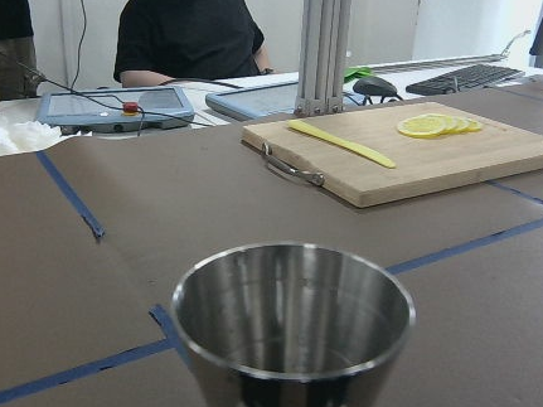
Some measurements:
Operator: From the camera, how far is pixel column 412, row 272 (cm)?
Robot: About 45.6 centimeters from the camera.
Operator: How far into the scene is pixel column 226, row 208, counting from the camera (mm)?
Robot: 550 millimeters.
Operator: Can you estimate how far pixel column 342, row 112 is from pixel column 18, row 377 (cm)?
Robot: Approximately 62.0 centimeters.
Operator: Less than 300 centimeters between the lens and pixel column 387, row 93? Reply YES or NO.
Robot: YES
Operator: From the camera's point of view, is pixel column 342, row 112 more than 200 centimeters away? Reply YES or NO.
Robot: NO
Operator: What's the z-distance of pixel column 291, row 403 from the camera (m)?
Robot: 0.172 meters or so.
